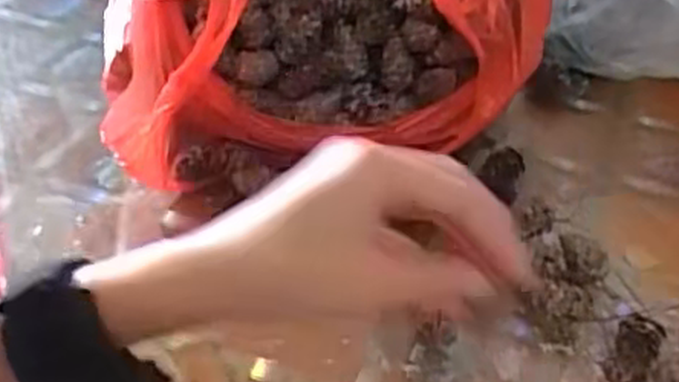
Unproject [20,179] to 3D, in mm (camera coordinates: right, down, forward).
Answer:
(-200, -7, 536)

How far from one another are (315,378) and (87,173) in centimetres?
20.5

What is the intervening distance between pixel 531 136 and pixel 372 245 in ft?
1.13

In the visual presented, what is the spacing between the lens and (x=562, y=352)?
480mm

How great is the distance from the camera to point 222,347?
0.46m

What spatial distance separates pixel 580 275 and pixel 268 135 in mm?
198

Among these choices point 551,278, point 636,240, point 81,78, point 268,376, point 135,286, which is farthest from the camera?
point 81,78

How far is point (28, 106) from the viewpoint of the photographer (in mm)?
589

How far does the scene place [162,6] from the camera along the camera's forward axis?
0.52 metres

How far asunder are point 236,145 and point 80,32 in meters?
0.21

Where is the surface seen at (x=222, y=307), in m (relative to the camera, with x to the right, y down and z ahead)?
(-0.042, 0.041, 0.310)

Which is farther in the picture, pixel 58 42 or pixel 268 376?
pixel 58 42

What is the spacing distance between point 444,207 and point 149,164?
0.25 m

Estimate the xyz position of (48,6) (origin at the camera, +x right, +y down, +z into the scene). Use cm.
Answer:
(-23.3, -14.7, 67.6)

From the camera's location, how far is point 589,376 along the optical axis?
47.1 centimetres

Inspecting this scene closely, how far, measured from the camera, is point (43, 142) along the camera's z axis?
55.4 cm

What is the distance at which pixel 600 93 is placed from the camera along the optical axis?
0.68 metres

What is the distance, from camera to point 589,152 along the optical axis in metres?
0.62

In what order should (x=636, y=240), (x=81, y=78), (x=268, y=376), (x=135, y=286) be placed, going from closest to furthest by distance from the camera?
(x=135, y=286) < (x=268, y=376) < (x=636, y=240) < (x=81, y=78)

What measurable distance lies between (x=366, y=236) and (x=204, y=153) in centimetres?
25.7

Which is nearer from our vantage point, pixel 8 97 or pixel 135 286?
pixel 135 286

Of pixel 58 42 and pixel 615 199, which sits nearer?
pixel 615 199

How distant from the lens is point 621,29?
2.147 ft
